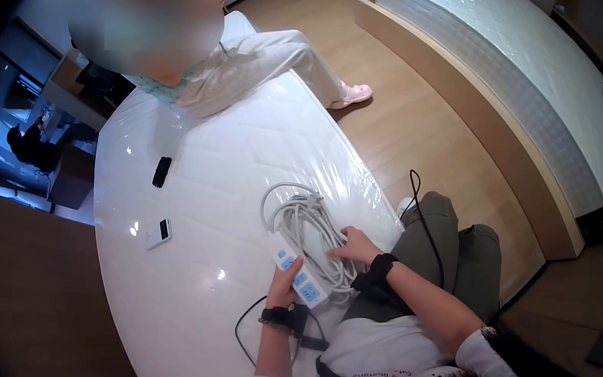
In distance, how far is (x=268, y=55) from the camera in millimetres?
699

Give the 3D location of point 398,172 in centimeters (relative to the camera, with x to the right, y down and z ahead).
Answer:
(46.1, -8.2, 105.5)

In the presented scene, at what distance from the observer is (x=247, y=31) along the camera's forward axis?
89.0 centimetres

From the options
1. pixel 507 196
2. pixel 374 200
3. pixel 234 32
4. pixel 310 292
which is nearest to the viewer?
pixel 310 292

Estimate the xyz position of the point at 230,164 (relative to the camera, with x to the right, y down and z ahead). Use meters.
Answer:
(-0.206, -0.071, 0.660)

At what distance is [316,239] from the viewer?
52.2 cm

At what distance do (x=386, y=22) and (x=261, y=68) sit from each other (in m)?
0.943

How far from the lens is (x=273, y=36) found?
0.767 meters

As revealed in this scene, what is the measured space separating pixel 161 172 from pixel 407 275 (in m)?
0.801

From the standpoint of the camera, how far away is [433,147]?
102.4 cm

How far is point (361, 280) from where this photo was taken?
0.395 m

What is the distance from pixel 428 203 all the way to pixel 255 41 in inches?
31.65

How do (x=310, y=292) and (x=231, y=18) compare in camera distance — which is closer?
(x=310, y=292)

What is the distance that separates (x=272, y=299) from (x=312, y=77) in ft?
2.495

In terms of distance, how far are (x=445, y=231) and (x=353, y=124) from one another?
81.4cm

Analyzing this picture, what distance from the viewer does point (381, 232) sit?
0.505 m

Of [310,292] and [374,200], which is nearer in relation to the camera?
[310,292]

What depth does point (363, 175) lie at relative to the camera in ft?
1.822

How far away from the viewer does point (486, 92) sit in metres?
0.760

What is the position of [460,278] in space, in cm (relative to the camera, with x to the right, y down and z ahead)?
(34.4, 19.1, 39.6)

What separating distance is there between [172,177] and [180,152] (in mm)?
91

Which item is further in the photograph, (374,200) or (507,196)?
(507,196)

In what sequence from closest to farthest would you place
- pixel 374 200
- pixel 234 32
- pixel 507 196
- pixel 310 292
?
pixel 310 292, pixel 374 200, pixel 507 196, pixel 234 32
